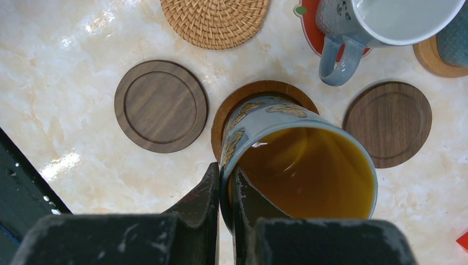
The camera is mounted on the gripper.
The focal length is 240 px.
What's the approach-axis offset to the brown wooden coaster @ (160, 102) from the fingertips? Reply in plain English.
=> Along the gripper's pointing direction, the brown wooden coaster @ (160, 102) lies ahead of the fingertips by 9.0 centimeters.
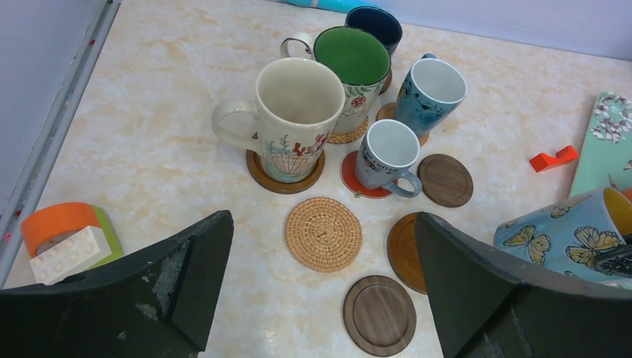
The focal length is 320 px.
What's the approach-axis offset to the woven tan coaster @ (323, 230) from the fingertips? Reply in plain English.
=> Along the gripper's pointing direction, the woven tan coaster @ (323, 230) lies ahead of the fingertips by 13.5 centimeters.
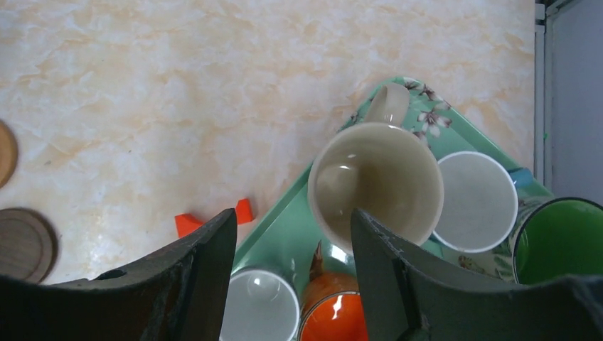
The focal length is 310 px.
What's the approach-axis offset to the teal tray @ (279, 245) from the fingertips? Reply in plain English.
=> Along the gripper's pointing direction, the teal tray lies ahead of the fingertips by 7.5 centimeters.
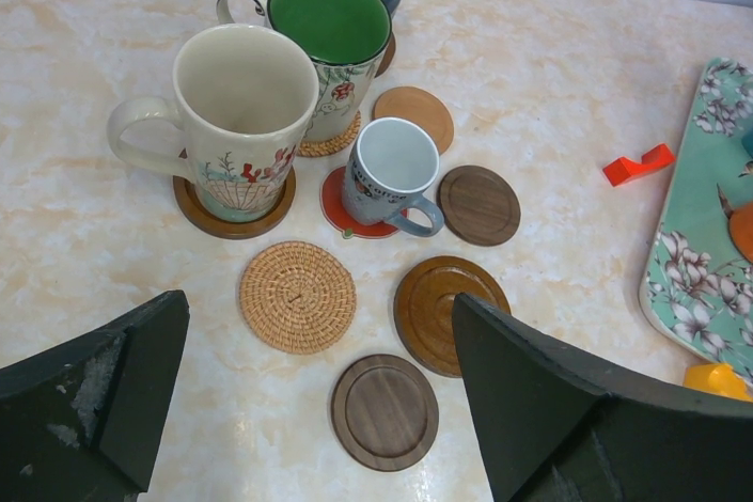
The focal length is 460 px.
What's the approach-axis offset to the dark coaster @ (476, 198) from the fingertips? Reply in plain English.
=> Along the gripper's pointing direction, the dark coaster @ (476, 198) lies ahead of the fingertips by 25.7 centimeters.
